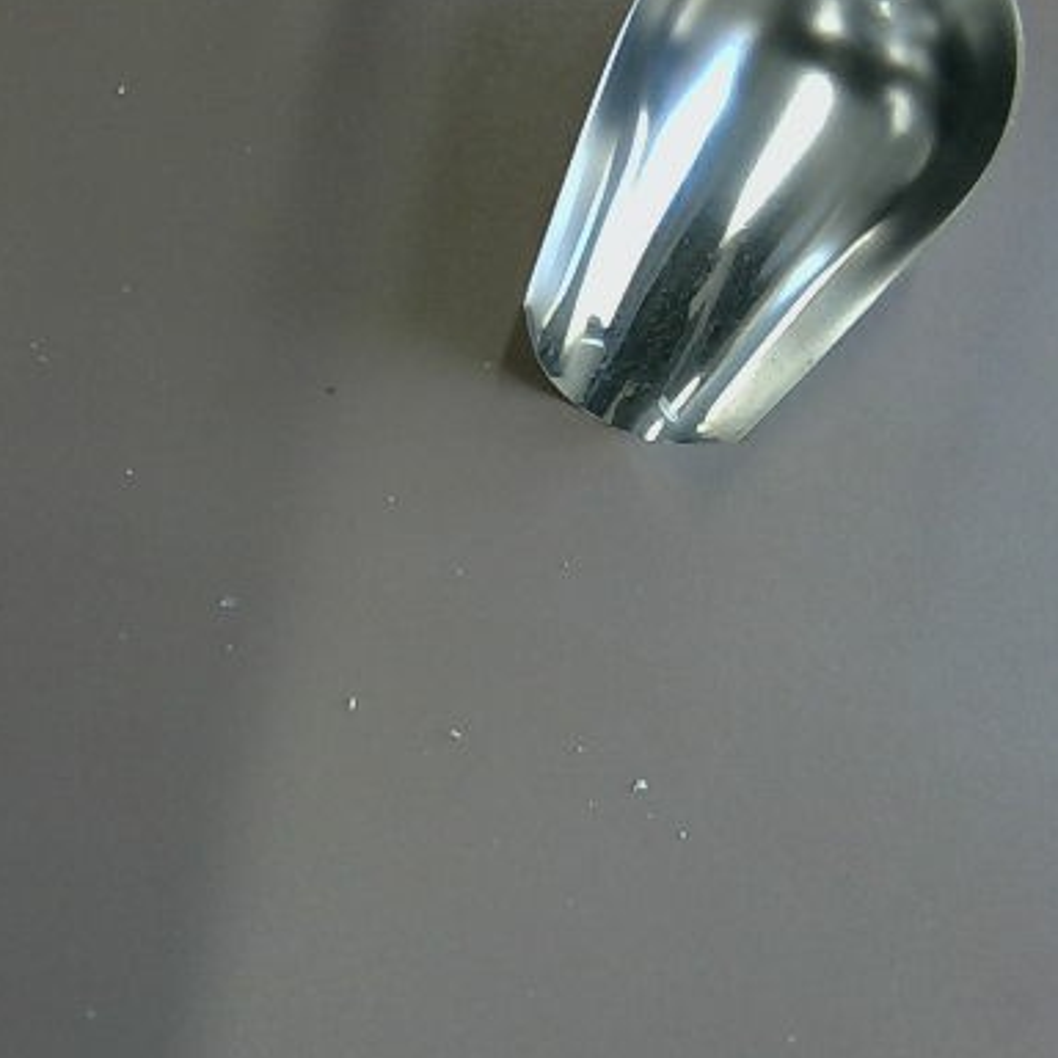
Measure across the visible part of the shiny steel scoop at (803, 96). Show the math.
True span ≈ 9.6 cm
Opposite edges: (631, 10), (974, 182)
Apparent span = √((974 - 631)² + (182 - 10)²) = 384 px
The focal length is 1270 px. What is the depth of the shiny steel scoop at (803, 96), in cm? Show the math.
Depth = focal length × true span / apparent span = 1270 × 9.6 / 384 = 31.8 cm
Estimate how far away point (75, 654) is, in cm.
33.5
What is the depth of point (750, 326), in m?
0.33
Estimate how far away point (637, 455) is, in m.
0.35
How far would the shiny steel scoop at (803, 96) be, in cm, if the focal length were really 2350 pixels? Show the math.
Depth = focal length × true span / apparent span = 2350 × 9.6 / 384 = 58.8 cm
